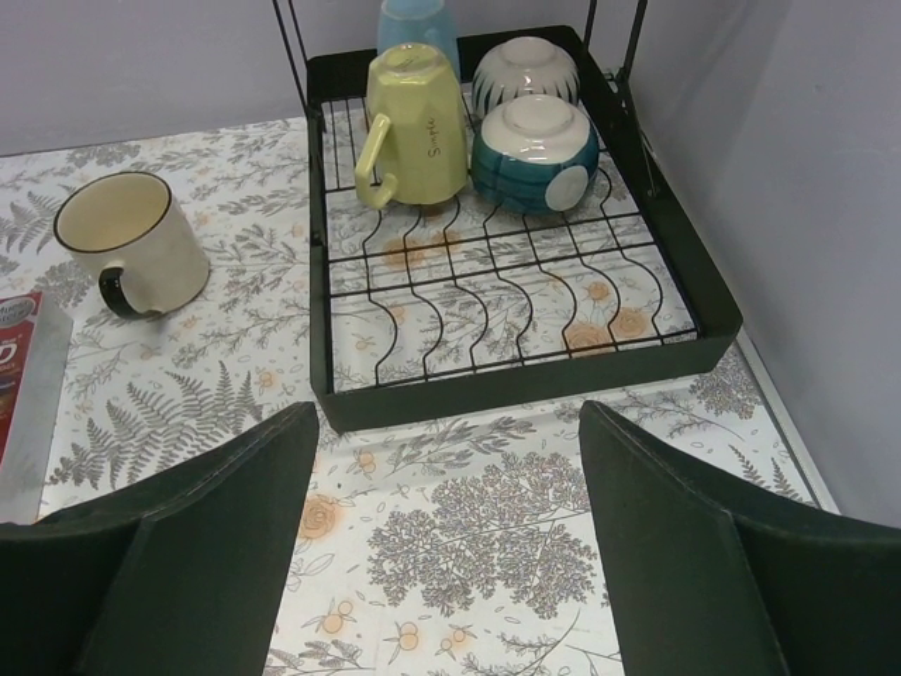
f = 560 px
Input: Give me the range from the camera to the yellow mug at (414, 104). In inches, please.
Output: 16.7 in
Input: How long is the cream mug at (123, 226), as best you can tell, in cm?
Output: 11.6 cm
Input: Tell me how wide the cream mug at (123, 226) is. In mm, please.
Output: 81 mm
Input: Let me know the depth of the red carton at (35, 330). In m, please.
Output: 0.422 m
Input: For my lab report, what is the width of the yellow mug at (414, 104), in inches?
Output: 3.0 in
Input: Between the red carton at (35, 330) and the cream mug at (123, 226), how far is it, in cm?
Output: 10.5 cm
